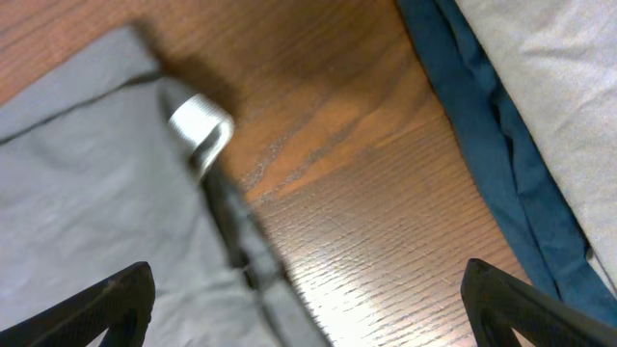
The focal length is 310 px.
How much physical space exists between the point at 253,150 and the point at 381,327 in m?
0.151

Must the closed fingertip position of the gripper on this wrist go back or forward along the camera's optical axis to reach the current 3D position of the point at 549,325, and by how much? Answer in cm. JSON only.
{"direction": "back", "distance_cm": 3.5}

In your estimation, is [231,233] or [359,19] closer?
[359,19]

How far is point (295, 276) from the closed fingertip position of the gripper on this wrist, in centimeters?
13.3

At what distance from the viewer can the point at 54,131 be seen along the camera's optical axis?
23.9cm

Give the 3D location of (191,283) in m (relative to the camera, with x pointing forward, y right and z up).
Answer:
(0.234, -0.086, -0.084)

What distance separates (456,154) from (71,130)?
28.0 centimetres

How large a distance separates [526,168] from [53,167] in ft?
1.101

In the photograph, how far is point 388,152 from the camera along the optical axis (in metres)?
0.208

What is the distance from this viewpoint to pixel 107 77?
23.0 cm

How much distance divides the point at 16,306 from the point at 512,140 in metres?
0.392

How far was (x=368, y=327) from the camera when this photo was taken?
21.6 cm

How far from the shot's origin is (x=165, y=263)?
0.236 metres

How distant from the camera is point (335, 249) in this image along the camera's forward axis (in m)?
0.217

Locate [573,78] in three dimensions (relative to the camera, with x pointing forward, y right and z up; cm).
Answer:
(16.5, 14.2, 5.0)

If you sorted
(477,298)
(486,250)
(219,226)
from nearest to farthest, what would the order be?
(477,298)
(486,250)
(219,226)

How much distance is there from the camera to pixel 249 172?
8.75 inches

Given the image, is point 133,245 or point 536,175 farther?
point 133,245

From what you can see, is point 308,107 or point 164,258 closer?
point 308,107

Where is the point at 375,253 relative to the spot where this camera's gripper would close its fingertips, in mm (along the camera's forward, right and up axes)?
(118, 48, -21)

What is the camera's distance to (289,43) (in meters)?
0.212

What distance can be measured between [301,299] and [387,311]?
0.060 m

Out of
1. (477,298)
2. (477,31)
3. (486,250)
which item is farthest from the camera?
(486,250)

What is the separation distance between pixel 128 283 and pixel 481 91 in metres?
0.208

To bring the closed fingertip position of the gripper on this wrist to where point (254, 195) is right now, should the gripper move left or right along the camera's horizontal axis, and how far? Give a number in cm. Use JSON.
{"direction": "left", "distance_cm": 3.6}

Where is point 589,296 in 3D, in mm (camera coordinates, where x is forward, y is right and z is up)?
(190, 174, -76)

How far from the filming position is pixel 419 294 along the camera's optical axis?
0.210m
